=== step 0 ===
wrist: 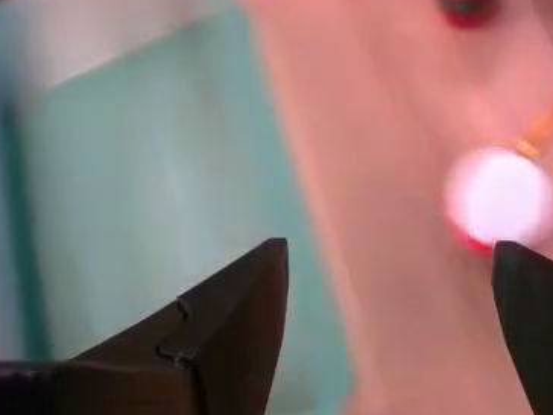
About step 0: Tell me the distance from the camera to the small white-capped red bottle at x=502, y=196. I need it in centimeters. 13.0
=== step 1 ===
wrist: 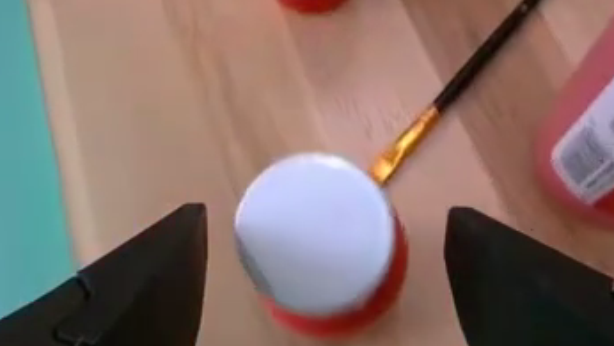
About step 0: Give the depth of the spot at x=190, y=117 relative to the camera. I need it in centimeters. 29.8
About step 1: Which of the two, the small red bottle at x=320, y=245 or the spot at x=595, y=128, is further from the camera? spot at x=595, y=128
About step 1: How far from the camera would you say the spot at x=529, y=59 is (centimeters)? 20.5
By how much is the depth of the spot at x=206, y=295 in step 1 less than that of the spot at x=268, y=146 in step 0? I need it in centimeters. 8.1
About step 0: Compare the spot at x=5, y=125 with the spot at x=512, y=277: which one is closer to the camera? spot at x=512, y=277
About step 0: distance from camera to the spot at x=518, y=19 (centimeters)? 22.9
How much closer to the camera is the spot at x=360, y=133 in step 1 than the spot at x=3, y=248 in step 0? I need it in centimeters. 9.9
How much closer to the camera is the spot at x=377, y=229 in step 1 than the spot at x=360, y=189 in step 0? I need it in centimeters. 15.5
